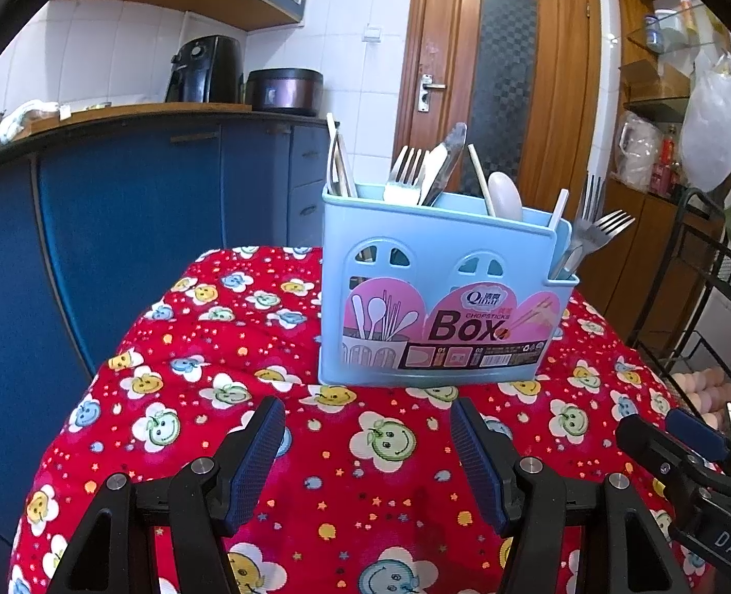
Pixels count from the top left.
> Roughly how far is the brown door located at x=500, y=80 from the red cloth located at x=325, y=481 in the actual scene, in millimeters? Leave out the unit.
1467
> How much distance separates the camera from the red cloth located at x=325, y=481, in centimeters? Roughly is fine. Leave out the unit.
15
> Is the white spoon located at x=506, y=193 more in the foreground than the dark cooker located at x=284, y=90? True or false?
True
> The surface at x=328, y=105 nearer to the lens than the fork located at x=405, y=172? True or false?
False
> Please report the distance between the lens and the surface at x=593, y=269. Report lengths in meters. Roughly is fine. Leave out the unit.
1.02
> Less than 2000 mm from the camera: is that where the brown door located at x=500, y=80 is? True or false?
True
